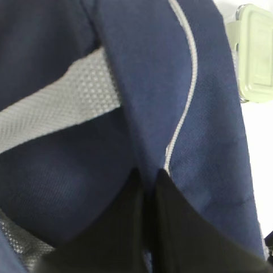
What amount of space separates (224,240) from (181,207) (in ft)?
0.065

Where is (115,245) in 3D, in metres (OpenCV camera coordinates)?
(-0.005, 0.025, 0.065)

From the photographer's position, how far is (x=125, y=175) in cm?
11.7

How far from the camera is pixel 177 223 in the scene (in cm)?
7.7

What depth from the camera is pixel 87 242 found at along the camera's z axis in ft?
0.216

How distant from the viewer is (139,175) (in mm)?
110

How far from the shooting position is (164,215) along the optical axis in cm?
8.2

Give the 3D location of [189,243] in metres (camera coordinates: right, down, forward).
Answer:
(0.012, 0.025, 0.066)

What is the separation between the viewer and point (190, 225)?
0.076 meters

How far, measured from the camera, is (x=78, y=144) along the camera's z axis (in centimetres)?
11.8

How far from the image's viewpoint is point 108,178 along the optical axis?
119 mm
